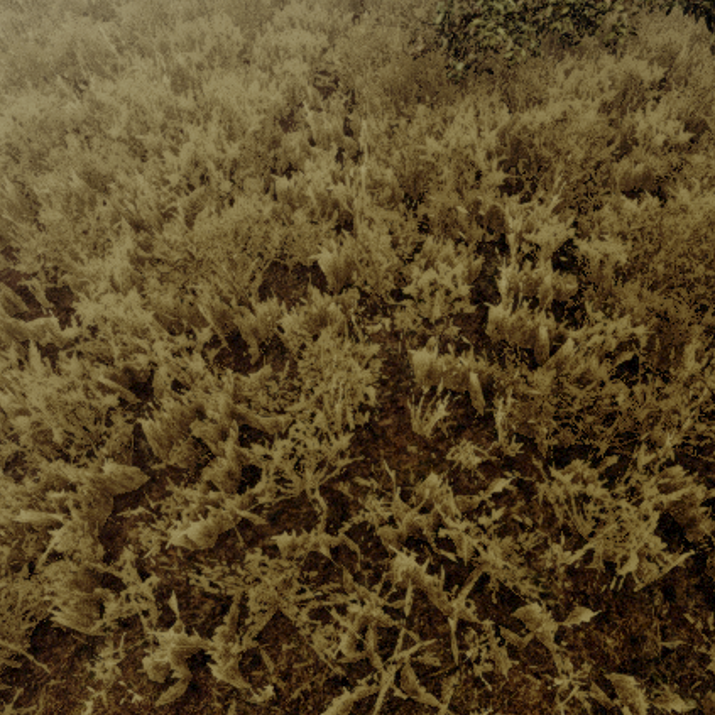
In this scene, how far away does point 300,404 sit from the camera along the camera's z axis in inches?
111

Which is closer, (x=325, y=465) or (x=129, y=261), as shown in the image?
(x=325, y=465)

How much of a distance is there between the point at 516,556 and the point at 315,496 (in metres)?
1.01

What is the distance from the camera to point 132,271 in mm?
3544

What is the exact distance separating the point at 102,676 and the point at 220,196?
3.33 metres

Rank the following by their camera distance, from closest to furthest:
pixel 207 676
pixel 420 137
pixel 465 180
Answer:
pixel 207 676 → pixel 420 137 → pixel 465 180

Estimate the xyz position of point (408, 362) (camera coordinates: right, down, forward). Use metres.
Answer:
(0.32, 0.03, 3.38)

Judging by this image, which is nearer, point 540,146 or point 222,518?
point 222,518

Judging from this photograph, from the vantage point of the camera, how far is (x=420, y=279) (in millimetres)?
3252

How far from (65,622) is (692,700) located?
8.93 feet

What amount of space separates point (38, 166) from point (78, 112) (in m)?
0.60

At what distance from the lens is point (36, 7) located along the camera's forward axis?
5792mm

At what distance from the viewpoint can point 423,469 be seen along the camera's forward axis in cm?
298

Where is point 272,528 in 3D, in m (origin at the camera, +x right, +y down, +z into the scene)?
(-0.43, 0.88, 2.85)

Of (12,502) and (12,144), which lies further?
(12,144)

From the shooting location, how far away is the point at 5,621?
253 cm

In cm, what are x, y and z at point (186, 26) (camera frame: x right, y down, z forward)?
(-160, -314, 511)

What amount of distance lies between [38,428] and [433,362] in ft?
6.91

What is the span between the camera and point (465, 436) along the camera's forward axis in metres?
3.07

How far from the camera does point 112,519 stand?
2897 millimetres

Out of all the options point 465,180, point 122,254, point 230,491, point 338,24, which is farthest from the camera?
point 338,24

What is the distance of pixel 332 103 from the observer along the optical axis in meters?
4.79

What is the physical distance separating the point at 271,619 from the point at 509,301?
7.24 feet
